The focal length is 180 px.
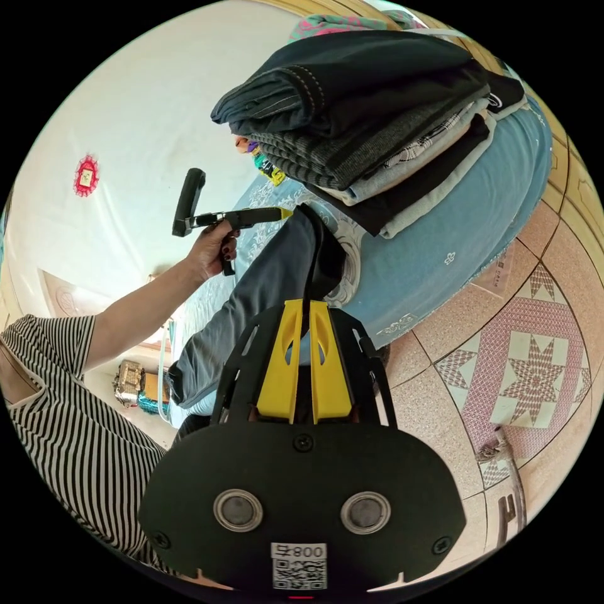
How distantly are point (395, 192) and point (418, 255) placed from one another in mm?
120

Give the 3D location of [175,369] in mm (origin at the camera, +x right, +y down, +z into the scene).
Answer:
(-769, 376, 904)

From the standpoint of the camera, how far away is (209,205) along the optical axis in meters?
1.071

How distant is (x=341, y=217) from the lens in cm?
35.8

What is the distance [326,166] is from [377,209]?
106mm

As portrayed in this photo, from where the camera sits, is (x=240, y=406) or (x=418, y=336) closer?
(x=240, y=406)

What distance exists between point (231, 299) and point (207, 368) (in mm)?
301

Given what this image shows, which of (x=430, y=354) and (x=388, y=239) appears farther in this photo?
(x=430, y=354)

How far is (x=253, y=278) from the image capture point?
0.531 meters

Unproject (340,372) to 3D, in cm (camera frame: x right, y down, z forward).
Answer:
(1.8, 2.8, 7.3)

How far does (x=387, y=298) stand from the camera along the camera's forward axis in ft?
1.037

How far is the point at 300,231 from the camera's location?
42.4cm

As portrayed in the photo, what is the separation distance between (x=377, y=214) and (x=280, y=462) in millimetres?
271

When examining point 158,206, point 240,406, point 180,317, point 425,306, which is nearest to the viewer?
point 240,406

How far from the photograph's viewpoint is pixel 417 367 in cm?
73.1

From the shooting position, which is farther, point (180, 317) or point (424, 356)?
point (180, 317)

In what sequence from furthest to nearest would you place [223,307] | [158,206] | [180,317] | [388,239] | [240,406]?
[180,317] > [158,206] > [223,307] > [388,239] > [240,406]

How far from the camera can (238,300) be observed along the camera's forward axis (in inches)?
22.02

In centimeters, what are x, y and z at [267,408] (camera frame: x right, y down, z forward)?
(-1.2, 3.8, 6.1)

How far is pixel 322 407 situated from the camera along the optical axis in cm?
6.1

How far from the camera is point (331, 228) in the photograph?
1.221 ft

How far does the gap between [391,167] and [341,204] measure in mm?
112

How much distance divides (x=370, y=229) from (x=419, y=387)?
32.87 inches
